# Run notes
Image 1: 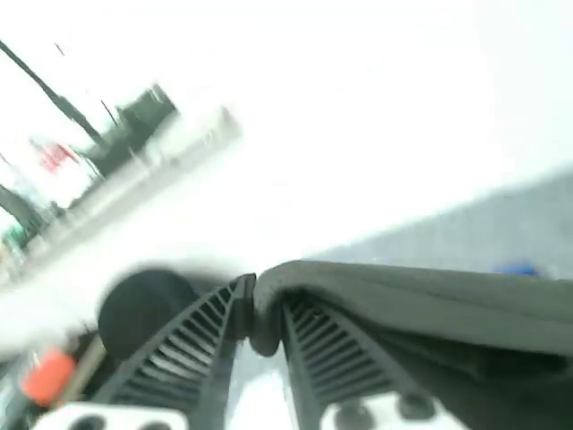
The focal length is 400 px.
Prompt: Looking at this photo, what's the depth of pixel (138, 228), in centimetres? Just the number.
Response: 76.3

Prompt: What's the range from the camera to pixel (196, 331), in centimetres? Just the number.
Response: 10.1

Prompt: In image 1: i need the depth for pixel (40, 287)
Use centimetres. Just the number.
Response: 98.7

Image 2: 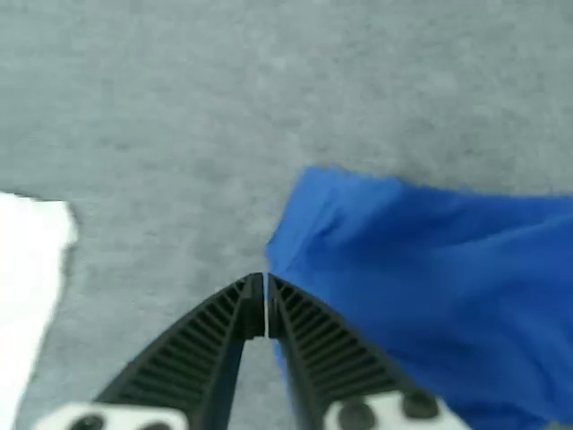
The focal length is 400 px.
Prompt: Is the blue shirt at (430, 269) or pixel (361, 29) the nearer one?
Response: blue shirt at (430, 269)

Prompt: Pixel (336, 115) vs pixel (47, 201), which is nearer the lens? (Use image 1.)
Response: pixel (336, 115)

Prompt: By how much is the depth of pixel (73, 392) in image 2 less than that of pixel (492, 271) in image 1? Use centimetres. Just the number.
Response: 19.3

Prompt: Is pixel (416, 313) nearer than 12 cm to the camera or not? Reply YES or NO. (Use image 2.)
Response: NO

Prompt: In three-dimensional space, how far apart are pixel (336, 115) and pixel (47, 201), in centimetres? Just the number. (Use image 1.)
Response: 71.0

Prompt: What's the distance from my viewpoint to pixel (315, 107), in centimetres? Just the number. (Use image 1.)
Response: 51.5

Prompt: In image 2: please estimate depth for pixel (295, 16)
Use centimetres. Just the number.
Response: 33.2

